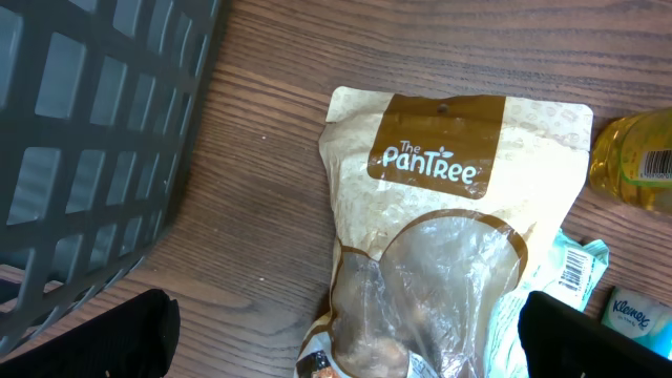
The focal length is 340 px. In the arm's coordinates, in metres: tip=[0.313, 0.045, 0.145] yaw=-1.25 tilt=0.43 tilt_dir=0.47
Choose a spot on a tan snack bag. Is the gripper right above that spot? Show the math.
Tan snack bag: pixel (456, 171)
Spot straight below the gripper: (348, 240)
Offset right in the image ≈ 0.061 m
Offset up in the image ≈ 0.042 m
Image right, in the arm's axes = (cos(yaw), sin(yaw)) = (cos(-1.25), sin(-1.25)) = (0.315, -0.949)
Image up, in the arm's axes = (-sin(yaw), cos(yaw)) = (0.949, 0.315)
Move = offset right * image right + offset up * image up = 0.061 * (0.315, -0.949) + 0.042 * (0.949, 0.315) = (0.059, -0.045) m
New position = tip + move = (0.313, 0.045) + (0.059, -0.045) = (0.372, 0.000) m
Length of the move = sqrt(0.059^2 + (-0.045)^2) = 0.074 m
Lined up (within 0.02 m)? 0.074 >= 0.02, so no
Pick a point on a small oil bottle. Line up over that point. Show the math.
Small oil bottle: pixel (631, 167)
Spot straight below the gripper: (348, 240)
Offset right in the image ≈ 0.166 m
Offset up in the image ≈ 0.046 m
Image right, in the arm's axes = (cos(yaw), sin(yaw)) = (cos(-1.25), sin(-1.25)) = (0.315, -0.949)
Image up, in the arm's axes = (-sin(yaw), cos(yaw)) = (0.949, 0.315)
Move = offset right * image right + offset up * image up = 0.166 * (0.315, -0.949) + 0.046 * (0.949, 0.315) = (0.096, -0.143) m
New position = tip + move = (0.313, 0.045) + (0.096, -0.143) = (0.409, -0.098) m
Length of the move = sqrt(0.096^2 + (-0.143)^2) = 0.172 m
Lined up before moving (within 0.02 m)? 0.172 >= 0.02, so no
